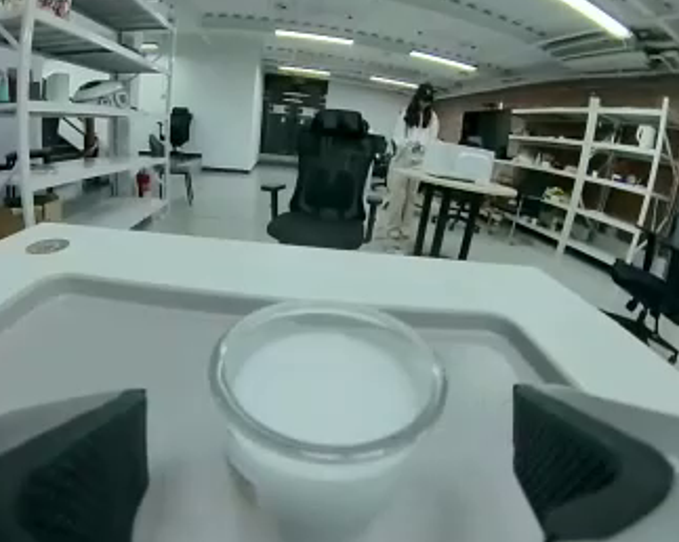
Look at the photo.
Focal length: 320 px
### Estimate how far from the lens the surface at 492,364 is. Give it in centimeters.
I'd estimate 18.0 cm.

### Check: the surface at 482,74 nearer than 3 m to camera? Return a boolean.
False

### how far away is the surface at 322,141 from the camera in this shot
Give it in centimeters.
164.3 cm from the camera.

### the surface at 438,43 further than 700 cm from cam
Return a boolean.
False

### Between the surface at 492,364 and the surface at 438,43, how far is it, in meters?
approx 5.107 m

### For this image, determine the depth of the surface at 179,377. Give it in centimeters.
13.9 cm.

